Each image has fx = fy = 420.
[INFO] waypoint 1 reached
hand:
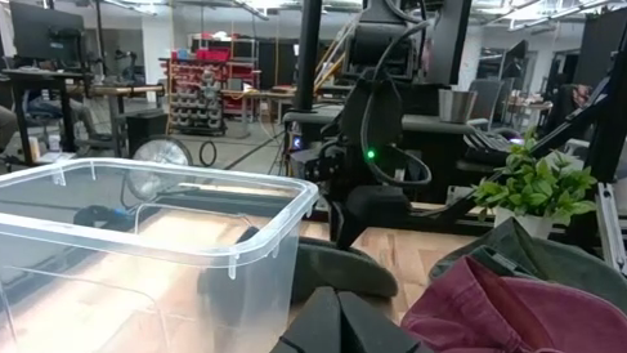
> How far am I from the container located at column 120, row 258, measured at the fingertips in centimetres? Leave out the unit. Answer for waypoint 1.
17.5
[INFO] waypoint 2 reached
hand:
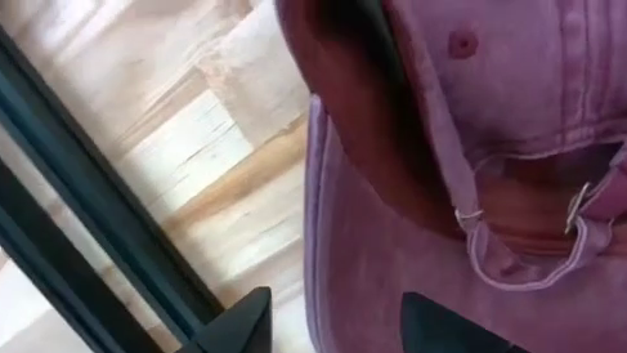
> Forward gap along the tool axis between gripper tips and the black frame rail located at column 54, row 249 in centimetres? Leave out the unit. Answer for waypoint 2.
10.6
